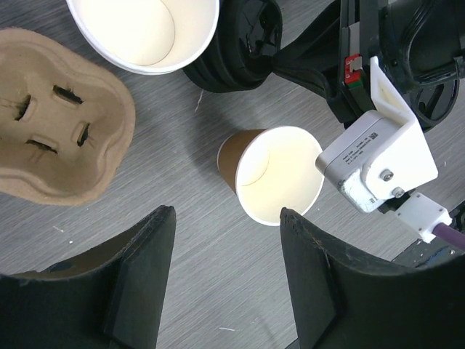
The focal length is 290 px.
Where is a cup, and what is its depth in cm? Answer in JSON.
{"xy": [267, 166], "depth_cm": 33.2}
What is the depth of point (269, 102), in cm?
32.4
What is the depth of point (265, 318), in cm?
39.7
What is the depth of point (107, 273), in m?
0.068
